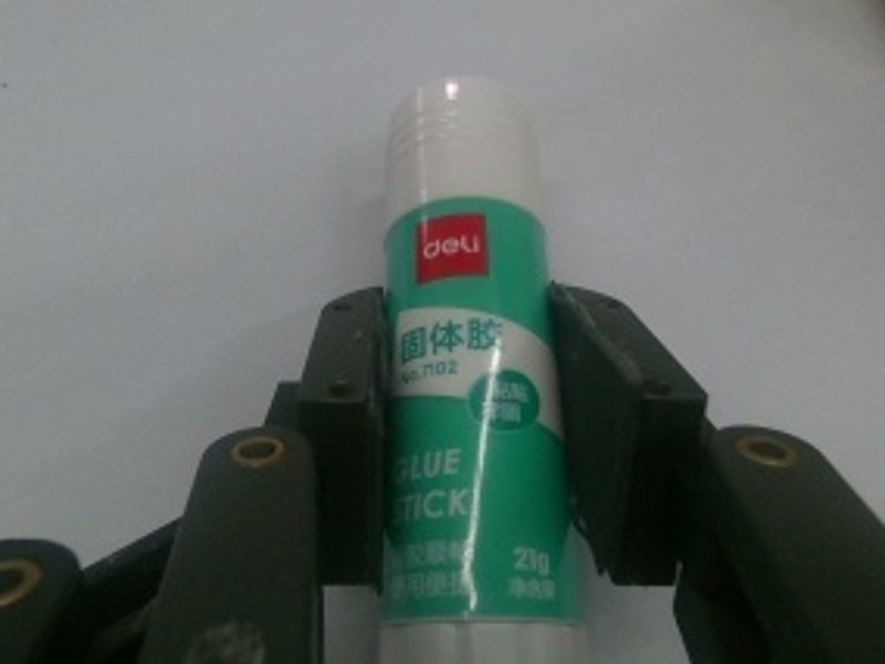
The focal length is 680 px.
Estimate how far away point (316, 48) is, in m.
0.15
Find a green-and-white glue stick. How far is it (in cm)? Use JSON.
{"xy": [484, 637], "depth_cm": 6.6}
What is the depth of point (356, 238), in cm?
12.4
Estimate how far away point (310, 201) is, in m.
0.13
